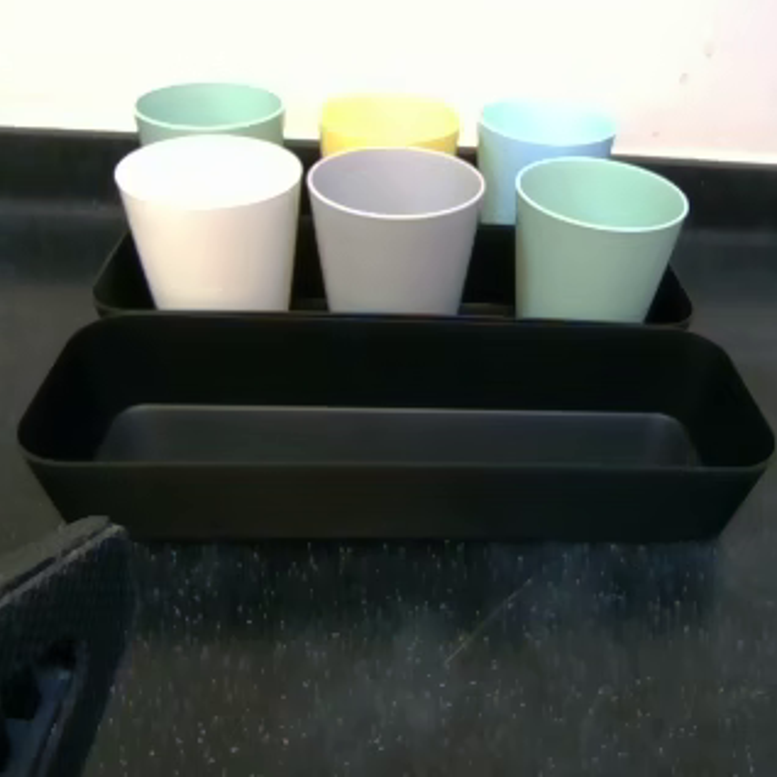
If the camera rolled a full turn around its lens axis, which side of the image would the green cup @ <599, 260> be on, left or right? Right
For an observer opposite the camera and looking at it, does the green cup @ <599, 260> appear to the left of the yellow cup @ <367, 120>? Yes
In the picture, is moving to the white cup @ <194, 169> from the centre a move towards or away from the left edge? Towards
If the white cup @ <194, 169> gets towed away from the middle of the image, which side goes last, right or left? Right
